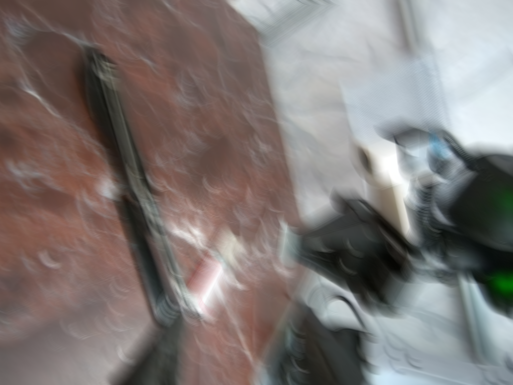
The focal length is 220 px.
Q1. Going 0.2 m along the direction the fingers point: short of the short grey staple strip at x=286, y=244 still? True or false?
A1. False

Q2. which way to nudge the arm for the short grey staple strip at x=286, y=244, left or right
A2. Right

